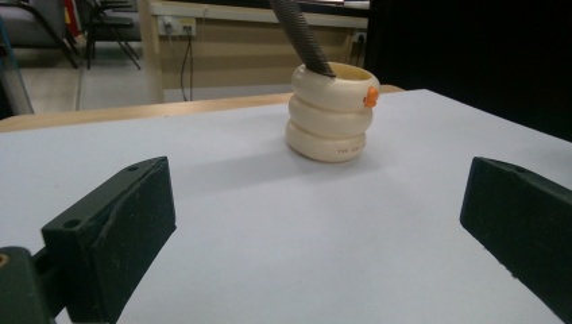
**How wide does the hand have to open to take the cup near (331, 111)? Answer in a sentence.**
For the cup near (331, 111), the width is 0.09m.

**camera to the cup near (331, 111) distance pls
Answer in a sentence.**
The camera depth at the cup near (331, 111) is 0.32m.

